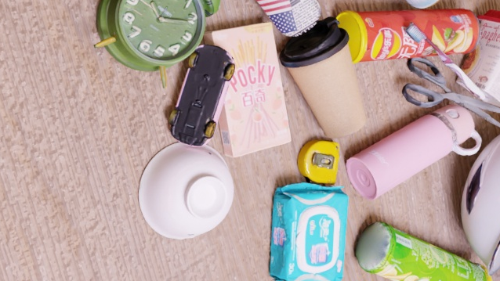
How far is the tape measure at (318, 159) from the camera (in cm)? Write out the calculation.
Opposite edges: (318, 138), (318, 184)
True span across the line of sight ≈ 6.1 cm
Span in pixels = 184 − 138 = 46 px
Focal length ≈ 720 px
Distance = focal length × true span / span in pixels = 720 × 6.1 / 46 = 95.5 cm
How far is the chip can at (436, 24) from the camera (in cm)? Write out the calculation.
Opposite edges: (340, 28), (479, 25)
True span across the line of sight ≈ 19.3 cm
Span in pixels = √((479 − 340)² + (28 − 25)²) = 139 px
Distance = focal length × true span / span in pixels = 720 × 19.3 / 139 = 100.0 cm
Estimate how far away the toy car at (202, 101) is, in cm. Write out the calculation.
Opposite edges: (217, 46), (185, 144)
True span across the line of sight ≈ 12.1 cm
Span in pixels = √((217 − 185)² + (144 − 46)²) = 103 px
Distance = focal length × true span / span in pixels = 720 × 12.1 / 103 = 84.6 cm
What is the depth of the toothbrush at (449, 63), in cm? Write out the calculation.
Opposite edges: (407, 25), (486, 101)
True span across the line of sight ≈ 15.2 cm
Span in pixels = √((486 − 407)² + (101 − 25)²) = 110 px
Distance = focal length × true span / span in pixels = 720 × 15.2 / 110 = 99.5 cm
